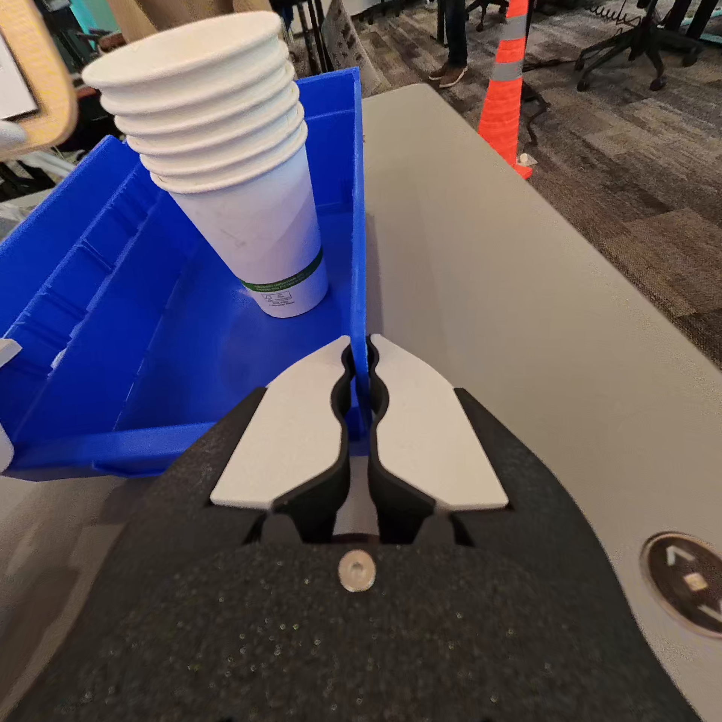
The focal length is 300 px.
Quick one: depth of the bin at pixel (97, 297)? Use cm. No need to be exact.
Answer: 21
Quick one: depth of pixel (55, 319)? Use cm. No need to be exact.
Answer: 19
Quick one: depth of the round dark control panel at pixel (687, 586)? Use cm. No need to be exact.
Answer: 12
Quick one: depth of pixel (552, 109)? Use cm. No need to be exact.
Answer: 191
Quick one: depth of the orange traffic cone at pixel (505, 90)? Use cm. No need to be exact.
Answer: 126
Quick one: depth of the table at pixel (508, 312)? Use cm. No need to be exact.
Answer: 22
